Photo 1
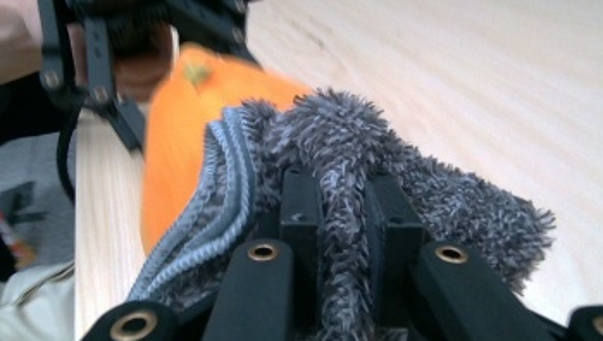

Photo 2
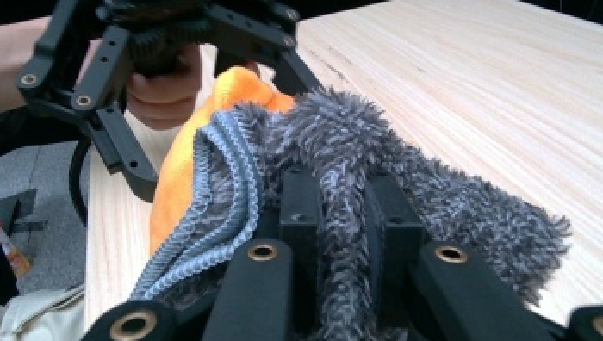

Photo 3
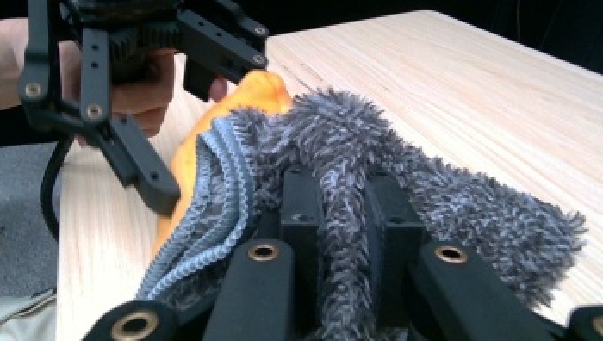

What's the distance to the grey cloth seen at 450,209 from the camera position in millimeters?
93
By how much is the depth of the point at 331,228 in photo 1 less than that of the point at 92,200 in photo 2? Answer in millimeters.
205
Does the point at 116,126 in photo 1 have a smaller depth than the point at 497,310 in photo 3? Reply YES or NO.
NO
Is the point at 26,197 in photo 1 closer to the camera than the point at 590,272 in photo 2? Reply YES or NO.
NO
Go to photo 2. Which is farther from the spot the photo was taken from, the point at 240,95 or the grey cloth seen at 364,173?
point at 240,95
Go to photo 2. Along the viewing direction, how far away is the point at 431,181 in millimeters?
97
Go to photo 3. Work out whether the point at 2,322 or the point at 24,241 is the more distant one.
point at 24,241
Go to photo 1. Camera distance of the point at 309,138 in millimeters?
95
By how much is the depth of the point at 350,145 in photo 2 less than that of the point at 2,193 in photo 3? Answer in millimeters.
1211
